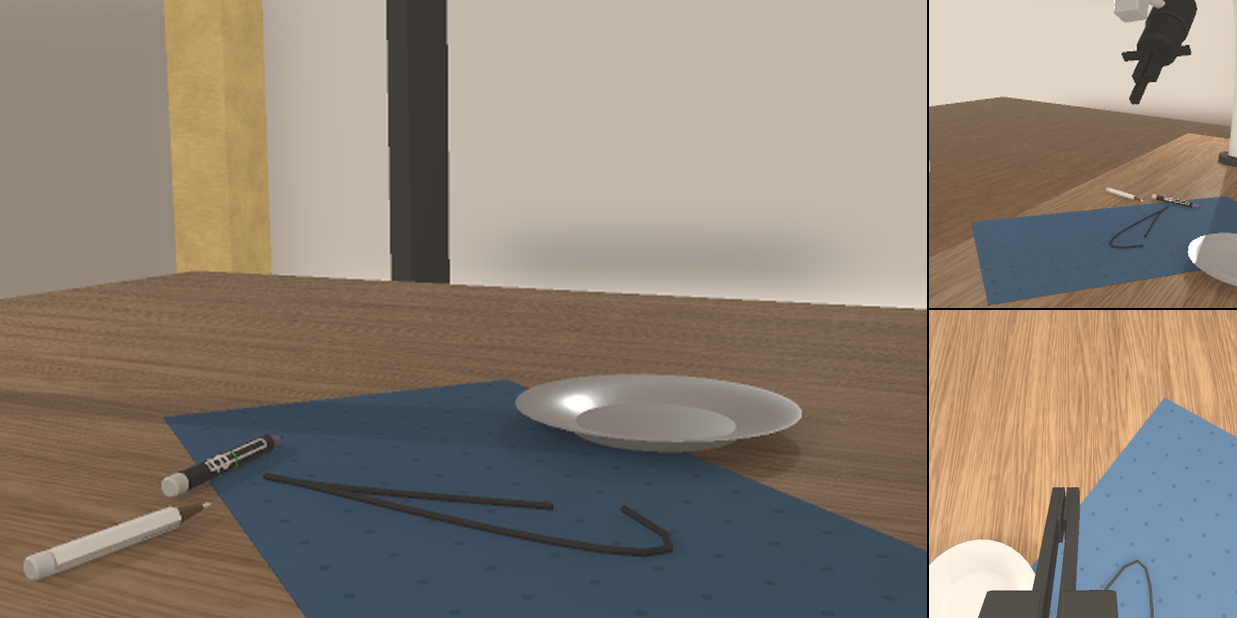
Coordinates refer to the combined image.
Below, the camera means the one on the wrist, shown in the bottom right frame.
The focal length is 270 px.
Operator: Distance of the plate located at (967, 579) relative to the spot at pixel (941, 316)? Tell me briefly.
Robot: They're about 467 mm apart.
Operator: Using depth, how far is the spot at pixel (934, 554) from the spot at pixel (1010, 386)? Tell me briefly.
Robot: They're about 263 mm apart.
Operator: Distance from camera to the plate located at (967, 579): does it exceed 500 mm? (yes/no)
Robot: No.
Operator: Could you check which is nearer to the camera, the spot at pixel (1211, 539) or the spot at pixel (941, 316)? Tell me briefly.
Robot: The nearer one is the spot at pixel (1211, 539).
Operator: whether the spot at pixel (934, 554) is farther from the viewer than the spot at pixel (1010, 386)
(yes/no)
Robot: No.
